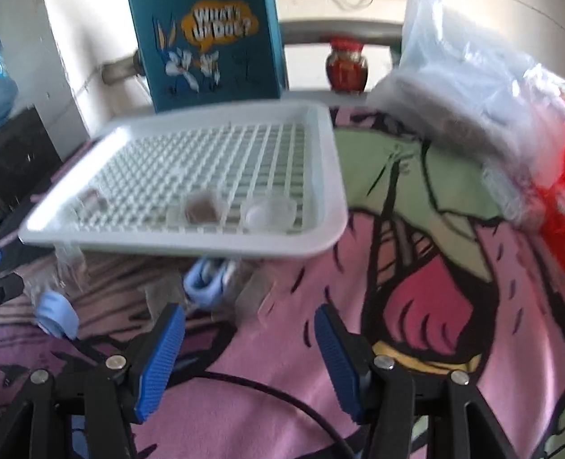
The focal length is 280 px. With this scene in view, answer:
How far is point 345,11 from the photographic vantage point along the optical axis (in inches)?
44.13

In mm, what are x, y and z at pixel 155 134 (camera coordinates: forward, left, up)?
(358, 184, 143)

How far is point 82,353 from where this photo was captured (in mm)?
139

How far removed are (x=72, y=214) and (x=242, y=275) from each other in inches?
8.75

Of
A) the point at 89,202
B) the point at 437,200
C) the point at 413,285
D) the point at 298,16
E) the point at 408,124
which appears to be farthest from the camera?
the point at 298,16

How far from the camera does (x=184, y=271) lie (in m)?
0.190

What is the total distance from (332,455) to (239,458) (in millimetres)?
45

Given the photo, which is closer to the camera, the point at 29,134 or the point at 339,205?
the point at 339,205

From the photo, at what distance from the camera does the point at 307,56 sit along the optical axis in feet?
4.218

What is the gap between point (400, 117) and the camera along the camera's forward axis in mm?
344

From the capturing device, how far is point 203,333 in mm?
154

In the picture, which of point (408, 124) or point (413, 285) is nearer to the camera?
point (413, 285)

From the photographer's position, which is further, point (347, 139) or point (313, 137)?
point (347, 139)

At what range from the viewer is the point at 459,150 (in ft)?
0.882

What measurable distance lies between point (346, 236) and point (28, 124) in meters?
0.635

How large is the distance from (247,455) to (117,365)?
0.086 meters

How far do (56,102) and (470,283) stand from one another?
0.748 metres

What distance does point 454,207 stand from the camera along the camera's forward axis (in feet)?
0.706

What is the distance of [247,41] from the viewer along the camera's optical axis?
389 mm

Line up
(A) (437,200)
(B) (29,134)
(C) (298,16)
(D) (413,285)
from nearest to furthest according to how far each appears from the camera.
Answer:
(D) (413,285) < (A) (437,200) < (B) (29,134) < (C) (298,16)

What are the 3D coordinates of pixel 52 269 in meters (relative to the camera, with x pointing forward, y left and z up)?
(0.196, 0.220, -0.038)

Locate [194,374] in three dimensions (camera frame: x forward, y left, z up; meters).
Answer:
(0.135, 0.048, -0.082)

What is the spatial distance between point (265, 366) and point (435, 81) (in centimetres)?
38.4
